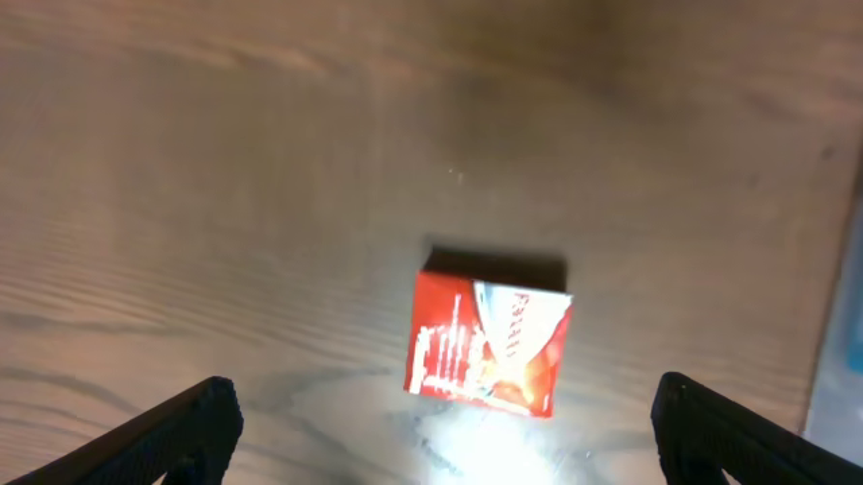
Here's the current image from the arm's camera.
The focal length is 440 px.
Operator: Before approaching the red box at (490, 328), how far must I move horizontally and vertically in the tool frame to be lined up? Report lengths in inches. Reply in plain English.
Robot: Move the gripper 1.2 inches to the right and 3.0 inches down.
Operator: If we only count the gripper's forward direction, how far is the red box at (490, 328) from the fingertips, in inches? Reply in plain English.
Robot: Roughly 4.9 inches.
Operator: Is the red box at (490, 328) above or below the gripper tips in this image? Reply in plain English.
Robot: In the image, the red box at (490, 328) is above the gripper tips.
